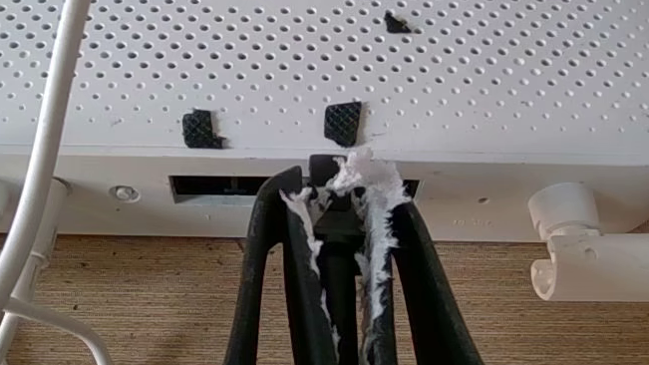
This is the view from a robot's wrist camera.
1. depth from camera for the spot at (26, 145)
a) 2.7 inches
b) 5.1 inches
b
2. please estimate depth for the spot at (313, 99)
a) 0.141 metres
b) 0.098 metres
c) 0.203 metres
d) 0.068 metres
a
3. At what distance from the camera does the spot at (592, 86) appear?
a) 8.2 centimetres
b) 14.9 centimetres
b
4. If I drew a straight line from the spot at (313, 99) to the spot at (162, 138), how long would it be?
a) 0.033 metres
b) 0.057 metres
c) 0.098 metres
a
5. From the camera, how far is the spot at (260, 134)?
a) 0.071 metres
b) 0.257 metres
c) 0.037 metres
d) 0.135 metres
d
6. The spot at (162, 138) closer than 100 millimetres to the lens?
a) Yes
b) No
b
